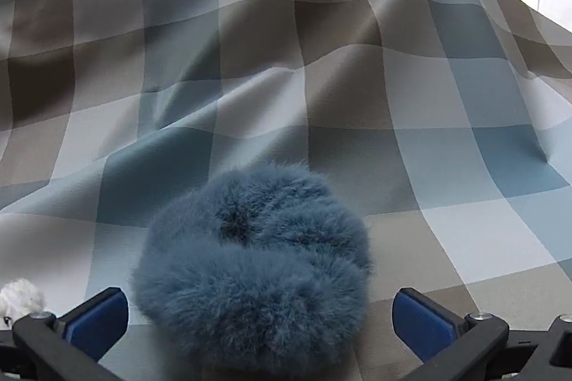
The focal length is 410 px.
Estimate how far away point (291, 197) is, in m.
0.143
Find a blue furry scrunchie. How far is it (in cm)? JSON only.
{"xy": [256, 271], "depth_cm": 12.9}
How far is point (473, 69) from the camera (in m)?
0.283
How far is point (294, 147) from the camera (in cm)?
24.7
